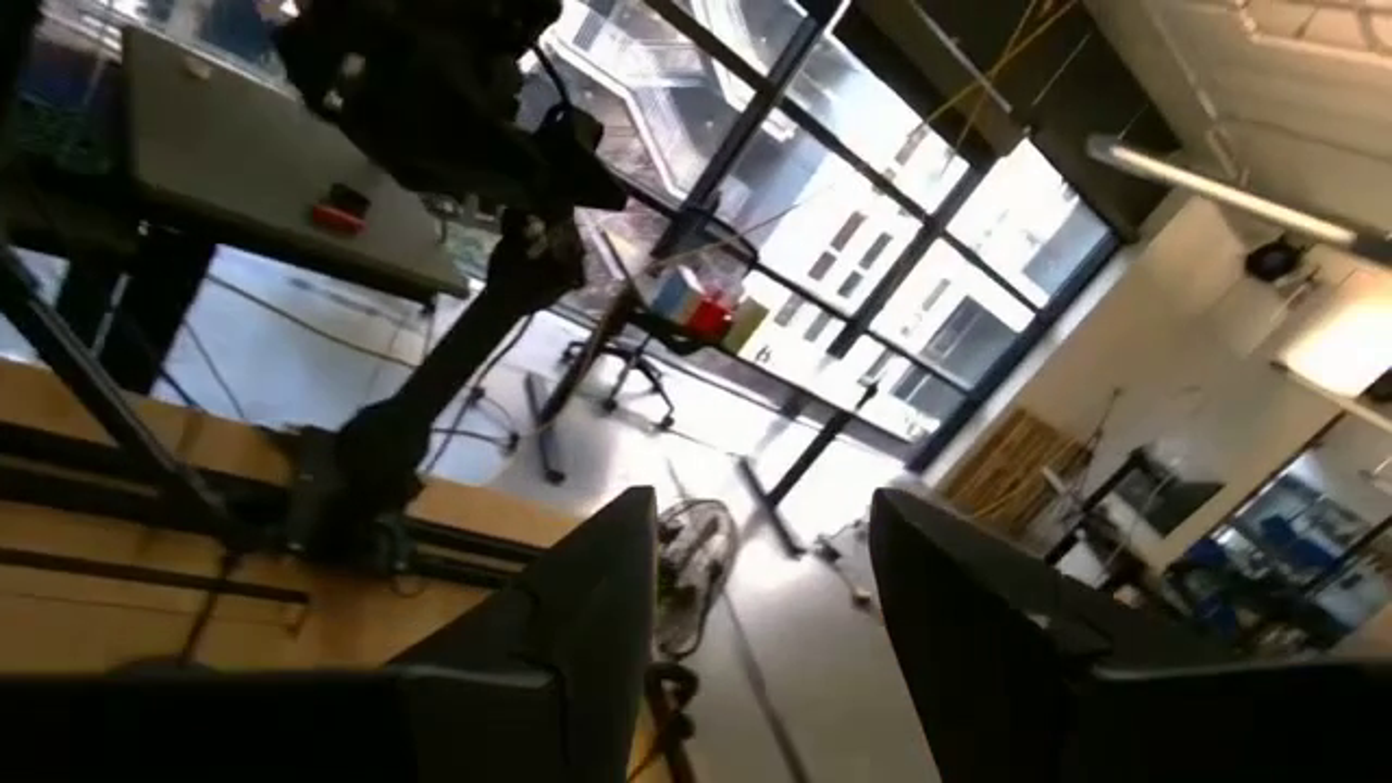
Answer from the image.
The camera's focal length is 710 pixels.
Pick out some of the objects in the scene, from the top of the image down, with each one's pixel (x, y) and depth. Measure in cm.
- grey table: [218, 155]; 101.4 cm
- red object: [331, 218]; 104.0 cm
- red object: [710, 320]; 266.4 cm
- office chair: [653, 327]; 273.9 cm
- fluorescent light: [1345, 349]; 464.4 cm

